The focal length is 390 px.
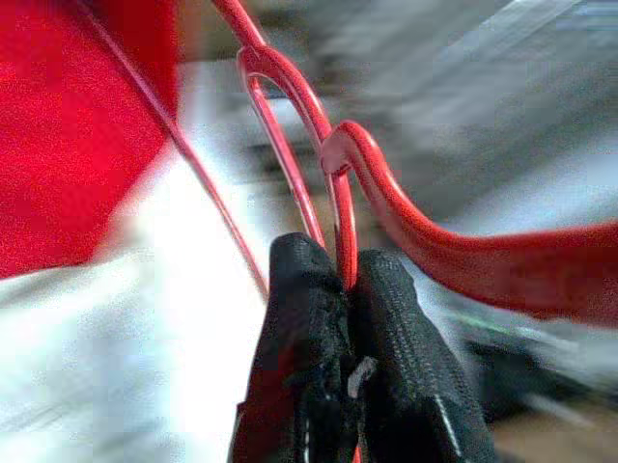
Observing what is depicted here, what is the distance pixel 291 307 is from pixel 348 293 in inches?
0.71

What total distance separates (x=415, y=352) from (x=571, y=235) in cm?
3.0

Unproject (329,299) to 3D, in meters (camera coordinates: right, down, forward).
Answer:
(0.004, 0.012, 0.068)

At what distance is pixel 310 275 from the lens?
7.4 cm

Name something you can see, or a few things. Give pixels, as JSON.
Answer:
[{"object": "thin red wire hanger", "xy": [345, 217]}]

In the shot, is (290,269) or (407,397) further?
(290,269)

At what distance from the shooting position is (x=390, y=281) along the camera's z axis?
77 mm

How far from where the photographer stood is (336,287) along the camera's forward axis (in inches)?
2.84

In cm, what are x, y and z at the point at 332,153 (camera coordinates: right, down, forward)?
(0.5, -1.6, 8.2)

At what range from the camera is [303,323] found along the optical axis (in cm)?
6.3

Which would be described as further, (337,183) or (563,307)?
(337,183)

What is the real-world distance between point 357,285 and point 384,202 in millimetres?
21

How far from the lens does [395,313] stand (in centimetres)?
6.8

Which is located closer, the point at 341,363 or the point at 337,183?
the point at 341,363

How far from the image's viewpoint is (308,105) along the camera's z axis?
0.087m

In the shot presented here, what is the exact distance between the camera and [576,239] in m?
0.057

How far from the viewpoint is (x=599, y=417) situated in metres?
0.843

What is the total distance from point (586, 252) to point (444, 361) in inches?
1.03
